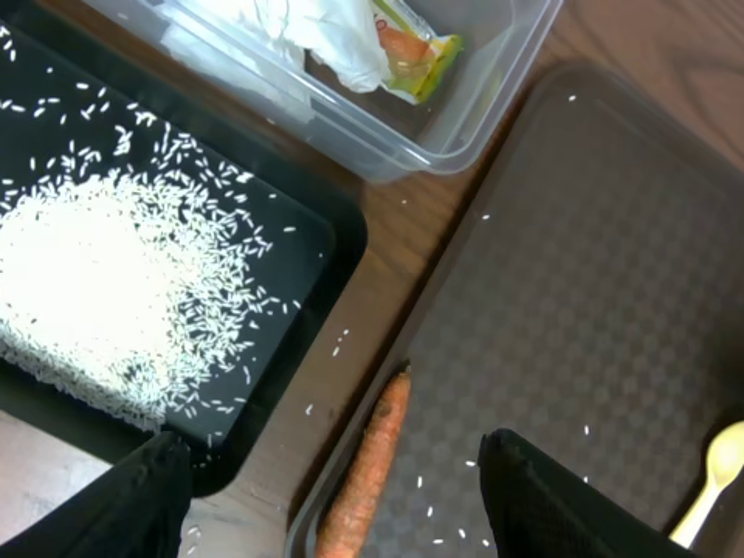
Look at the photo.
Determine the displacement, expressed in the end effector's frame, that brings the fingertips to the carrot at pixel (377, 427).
right 29mm, down 145mm, forward 167mm
